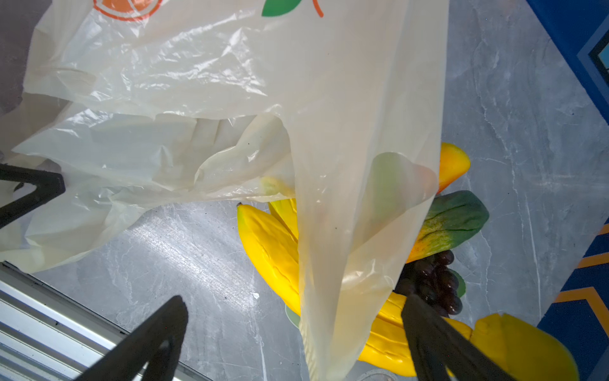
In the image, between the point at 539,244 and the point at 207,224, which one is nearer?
the point at 207,224

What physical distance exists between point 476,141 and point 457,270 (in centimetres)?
19.9

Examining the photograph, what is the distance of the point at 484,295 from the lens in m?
0.367

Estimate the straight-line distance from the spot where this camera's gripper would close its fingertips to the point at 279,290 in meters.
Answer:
0.076

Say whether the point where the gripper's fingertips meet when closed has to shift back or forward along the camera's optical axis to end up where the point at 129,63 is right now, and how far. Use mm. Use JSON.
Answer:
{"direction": "forward", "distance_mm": 34}

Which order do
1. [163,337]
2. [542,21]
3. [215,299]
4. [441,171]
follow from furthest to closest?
1. [542,21]
2. [215,299]
3. [441,171]
4. [163,337]

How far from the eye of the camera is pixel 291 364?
312 mm

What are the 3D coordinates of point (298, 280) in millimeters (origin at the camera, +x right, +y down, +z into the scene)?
(1, 69, 164)

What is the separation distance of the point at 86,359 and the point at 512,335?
0.429m

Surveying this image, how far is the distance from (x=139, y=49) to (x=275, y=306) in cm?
30.0

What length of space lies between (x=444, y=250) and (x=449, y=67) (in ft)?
0.842

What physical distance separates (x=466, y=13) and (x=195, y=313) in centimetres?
55.4

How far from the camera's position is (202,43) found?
12.1cm

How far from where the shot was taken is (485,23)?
0.324 m

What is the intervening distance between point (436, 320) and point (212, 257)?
0.859 feet

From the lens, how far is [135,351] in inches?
2.52

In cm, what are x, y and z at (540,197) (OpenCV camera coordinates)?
(42.4, 2.0, 37.2)

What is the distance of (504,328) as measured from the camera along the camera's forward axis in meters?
0.134

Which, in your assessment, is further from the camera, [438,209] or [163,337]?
[438,209]

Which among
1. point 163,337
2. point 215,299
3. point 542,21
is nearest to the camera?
point 163,337

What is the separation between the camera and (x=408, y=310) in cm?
9.2

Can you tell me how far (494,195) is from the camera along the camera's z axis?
0.353m

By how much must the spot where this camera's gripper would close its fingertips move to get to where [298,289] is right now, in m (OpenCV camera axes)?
(0.002, 0.025, 0.070)

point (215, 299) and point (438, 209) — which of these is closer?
point (438, 209)

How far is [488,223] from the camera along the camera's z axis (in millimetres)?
356

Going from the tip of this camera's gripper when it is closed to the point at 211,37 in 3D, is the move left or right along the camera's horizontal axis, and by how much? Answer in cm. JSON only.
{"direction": "left", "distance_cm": 4.7}

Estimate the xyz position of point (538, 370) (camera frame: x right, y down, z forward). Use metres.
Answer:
(0.128, 0.092, 0.113)
